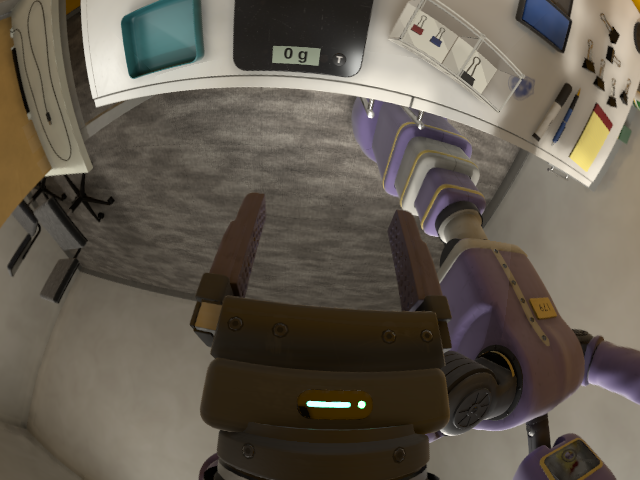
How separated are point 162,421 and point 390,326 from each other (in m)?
2.63

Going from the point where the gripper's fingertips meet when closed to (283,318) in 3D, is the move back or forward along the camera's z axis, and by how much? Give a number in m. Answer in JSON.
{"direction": "back", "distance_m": 0.063}

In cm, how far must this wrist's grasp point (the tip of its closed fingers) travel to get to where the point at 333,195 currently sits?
131.1

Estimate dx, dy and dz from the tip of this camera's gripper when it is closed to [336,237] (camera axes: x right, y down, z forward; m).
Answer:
(0.109, -0.002, 1.549)

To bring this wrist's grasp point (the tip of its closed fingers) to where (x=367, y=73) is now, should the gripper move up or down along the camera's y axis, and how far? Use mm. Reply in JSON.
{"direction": "up", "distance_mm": 212}

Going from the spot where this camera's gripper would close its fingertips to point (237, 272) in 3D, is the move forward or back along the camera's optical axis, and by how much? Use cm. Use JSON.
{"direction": "back", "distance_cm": 4.2}

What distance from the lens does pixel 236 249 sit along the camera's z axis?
93 millimetres

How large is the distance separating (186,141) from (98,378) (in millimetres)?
2631

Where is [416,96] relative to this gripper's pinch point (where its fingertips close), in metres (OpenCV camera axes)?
(0.134, -0.193, 0.160)

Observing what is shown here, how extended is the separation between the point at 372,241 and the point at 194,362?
6.589 feet

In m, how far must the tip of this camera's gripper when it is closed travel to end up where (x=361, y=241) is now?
1.59

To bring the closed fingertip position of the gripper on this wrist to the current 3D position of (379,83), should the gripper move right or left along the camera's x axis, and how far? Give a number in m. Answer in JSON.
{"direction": "right", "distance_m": 0.077}

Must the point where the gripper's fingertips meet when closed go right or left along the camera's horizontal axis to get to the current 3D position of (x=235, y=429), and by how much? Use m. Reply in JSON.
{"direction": "left", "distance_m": 0.026}

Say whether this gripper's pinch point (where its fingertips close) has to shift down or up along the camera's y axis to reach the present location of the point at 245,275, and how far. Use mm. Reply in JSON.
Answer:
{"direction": "down", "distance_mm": 30}

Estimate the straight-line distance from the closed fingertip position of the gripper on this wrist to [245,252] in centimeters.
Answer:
5.4

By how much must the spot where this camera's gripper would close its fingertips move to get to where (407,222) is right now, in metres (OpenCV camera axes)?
(0.039, 0.006, -0.012)

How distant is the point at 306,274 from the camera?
202.4cm

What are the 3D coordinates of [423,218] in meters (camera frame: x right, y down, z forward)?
(0.259, -0.054, 0.570)

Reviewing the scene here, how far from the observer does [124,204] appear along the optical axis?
1484mm

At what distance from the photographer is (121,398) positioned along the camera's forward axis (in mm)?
1476
